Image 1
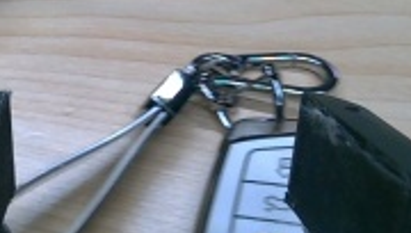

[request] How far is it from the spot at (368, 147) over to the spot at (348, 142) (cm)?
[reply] 0.4 centimetres
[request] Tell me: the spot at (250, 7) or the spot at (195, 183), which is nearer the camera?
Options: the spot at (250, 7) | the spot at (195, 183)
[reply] the spot at (195, 183)
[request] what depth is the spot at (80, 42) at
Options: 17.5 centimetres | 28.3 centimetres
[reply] 17.5 centimetres
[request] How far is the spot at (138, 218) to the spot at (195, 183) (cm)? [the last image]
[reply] 2.0 centimetres
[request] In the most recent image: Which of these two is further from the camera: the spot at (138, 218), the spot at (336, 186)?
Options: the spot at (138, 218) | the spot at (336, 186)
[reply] the spot at (138, 218)
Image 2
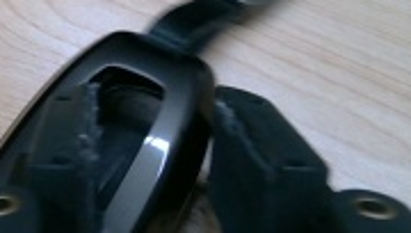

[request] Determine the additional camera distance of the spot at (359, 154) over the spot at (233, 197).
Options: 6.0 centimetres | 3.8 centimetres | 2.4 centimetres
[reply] 3.8 centimetres
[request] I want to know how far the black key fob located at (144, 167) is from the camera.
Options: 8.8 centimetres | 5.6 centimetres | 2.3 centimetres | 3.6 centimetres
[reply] 8.8 centimetres
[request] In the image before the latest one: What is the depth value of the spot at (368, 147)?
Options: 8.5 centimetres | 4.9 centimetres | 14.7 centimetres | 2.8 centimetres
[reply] 8.5 centimetres
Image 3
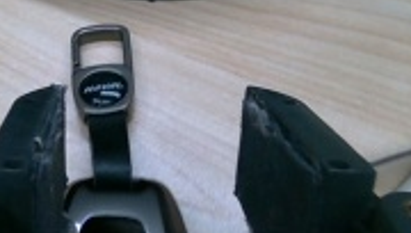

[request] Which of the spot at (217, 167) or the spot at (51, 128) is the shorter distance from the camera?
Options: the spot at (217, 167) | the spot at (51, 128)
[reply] the spot at (51, 128)
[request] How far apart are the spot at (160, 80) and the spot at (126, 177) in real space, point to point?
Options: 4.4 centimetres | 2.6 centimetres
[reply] 4.4 centimetres
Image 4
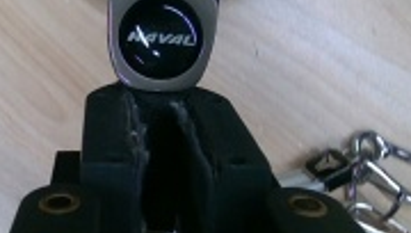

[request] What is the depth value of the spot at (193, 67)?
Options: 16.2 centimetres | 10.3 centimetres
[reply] 10.3 centimetres
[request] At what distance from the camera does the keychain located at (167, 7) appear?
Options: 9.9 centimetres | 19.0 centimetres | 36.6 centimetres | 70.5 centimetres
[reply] 9.9 centimetres
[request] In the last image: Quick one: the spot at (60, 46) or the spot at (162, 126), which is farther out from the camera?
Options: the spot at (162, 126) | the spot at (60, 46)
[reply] the spot at (60, 46)
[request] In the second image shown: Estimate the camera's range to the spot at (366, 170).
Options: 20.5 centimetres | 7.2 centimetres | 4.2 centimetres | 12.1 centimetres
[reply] 12.1 centimetres
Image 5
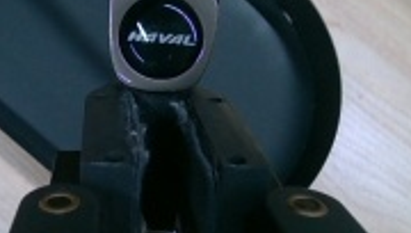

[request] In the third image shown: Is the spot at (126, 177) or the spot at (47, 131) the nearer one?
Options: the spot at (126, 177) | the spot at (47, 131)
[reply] the spot at (47, 131)
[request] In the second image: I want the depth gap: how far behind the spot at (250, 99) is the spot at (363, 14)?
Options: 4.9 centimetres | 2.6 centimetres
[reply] 4.9 centimetres
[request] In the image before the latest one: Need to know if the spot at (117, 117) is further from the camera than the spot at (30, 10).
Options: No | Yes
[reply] No
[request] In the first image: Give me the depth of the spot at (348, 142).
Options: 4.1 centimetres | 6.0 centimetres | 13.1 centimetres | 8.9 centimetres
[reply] 8.9 centimetres
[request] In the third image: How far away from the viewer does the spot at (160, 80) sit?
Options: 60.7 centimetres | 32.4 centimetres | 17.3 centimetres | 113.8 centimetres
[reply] 17.3 centimetres
